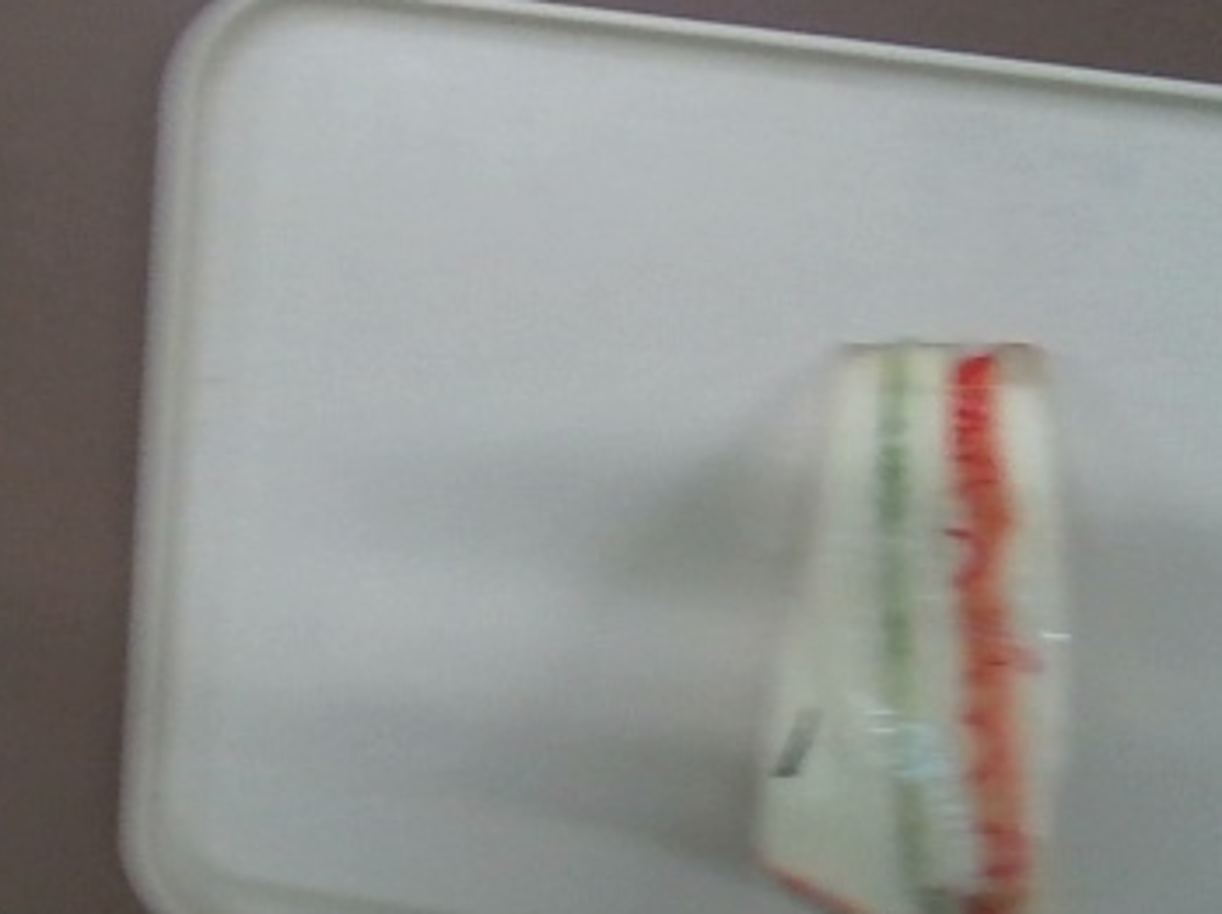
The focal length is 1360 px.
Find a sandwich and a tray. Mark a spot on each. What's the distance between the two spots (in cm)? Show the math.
Sandwich: at (936, 656), depth ≈ 32.4 cm
Tray: at (442, 348), depth ≈ 35.1 cm
Gap across the image ≈ 14.2 cm
Depth gap = 35.1 - 32.4 = 2.7 cm
Straight-line distance = √(gap across the image² + depth gap²) = √(14.2² + 2.7²) = 14.5 cm
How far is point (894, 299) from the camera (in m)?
0.334
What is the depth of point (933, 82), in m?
0.322
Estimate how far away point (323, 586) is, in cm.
37.0
